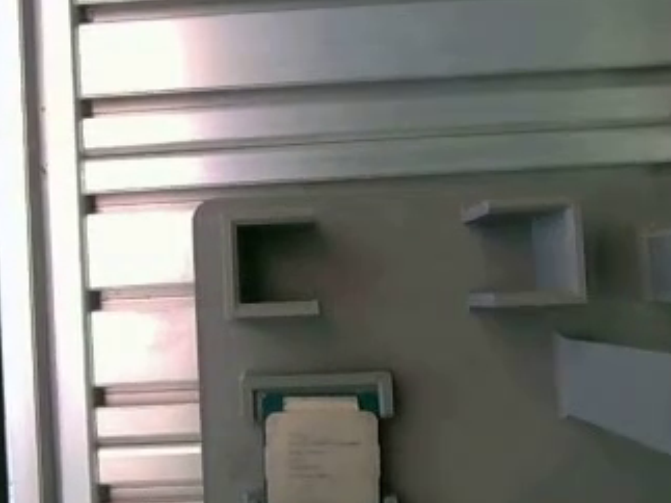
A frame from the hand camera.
Q: Distance, the cpu at [320, 456] to the grey tray at [487, 377]? Give it in mm.
A: ~74 mm
Q: Estimate how far from the lens the cpu at [320, 456] is. Give it in mm.
A: ~311 mm
Q: Estimate the camera's range to pixel [23, 181]. Give it in mm.
A: ~327 mm
Q: What is the Euclidean distance between pixel [223, 462] and pixel [663, 262]? Give it in mm.
A: ~184 mm
Q: Range to pixel [144, 343]? Give it in mm.
A: ~331 mm
Q: What distance separates pixel [510, 321] from pixel [23, 181]? Give it in mm.
A: ~204 mm
